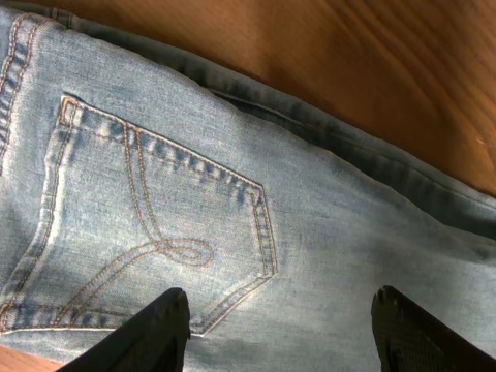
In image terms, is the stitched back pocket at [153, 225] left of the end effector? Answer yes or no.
Yes.
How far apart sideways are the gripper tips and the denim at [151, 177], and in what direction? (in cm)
7.3 centimeters left, more or less.
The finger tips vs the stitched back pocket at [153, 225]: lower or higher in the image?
In the image, the finger tips appear lower than the stitched back pocket at [153, 225].
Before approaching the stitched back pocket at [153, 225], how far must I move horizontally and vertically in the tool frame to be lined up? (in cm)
It's 7.6 centimeters left and 3.6 centimeters down in the gripper's frame.
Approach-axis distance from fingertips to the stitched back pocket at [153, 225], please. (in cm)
9.7 centimeters or so.
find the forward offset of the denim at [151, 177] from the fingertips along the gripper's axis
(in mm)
100 millimeters.
